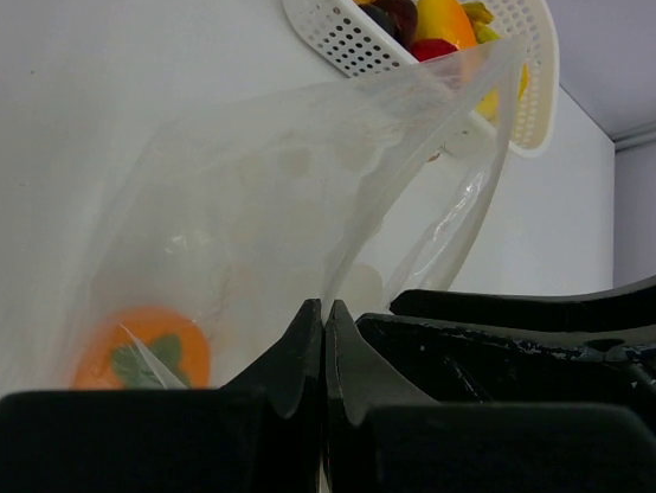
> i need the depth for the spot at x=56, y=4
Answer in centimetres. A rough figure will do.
31
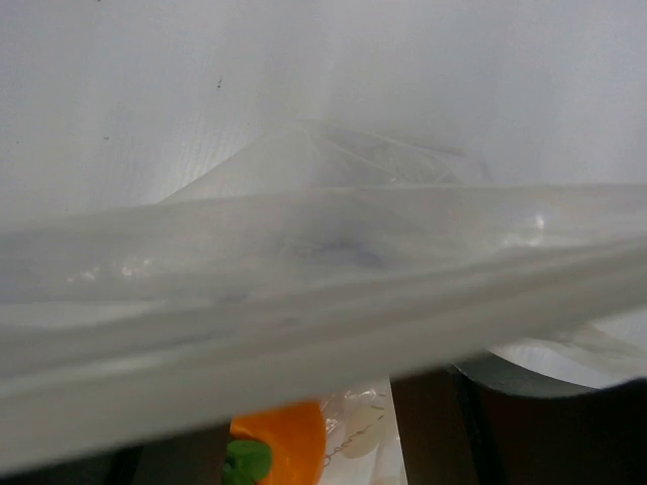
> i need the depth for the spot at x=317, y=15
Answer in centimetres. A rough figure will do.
19
